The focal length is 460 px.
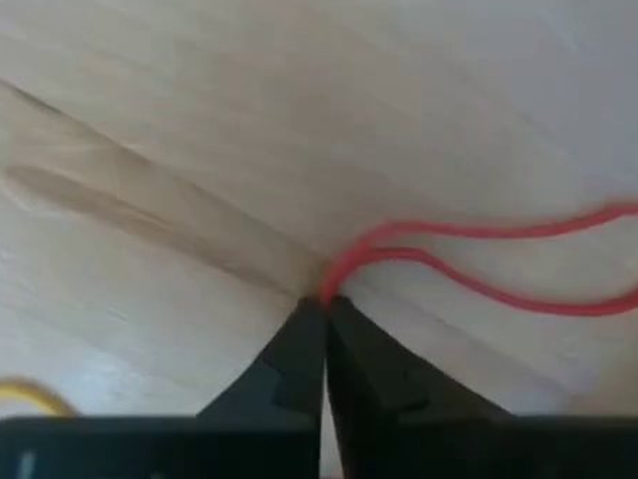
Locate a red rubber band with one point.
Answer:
(511, 261)

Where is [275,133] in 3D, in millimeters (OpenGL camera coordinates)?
(-8, 20, -84)

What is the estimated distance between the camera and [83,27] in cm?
7.3

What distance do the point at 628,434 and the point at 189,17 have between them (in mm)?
79

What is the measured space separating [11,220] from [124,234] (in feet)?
0.07

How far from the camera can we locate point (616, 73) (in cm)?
8.8

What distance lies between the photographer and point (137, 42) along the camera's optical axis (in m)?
0.07

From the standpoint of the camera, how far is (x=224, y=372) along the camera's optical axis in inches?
4.02

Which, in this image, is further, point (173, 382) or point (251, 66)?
point (173, 382)

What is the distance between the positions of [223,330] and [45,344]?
3.9cm

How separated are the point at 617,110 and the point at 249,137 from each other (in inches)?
2.74

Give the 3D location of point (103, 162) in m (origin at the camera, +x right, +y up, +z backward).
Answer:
(-0.040, 0.014, -0.082)

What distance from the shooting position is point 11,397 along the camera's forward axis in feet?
0.33

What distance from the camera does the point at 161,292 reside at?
3.66 inches

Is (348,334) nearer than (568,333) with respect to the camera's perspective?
Yes

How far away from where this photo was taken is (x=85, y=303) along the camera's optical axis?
0.09 metres

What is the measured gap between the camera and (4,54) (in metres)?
0.07

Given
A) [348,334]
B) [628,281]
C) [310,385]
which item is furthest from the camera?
[628,281]
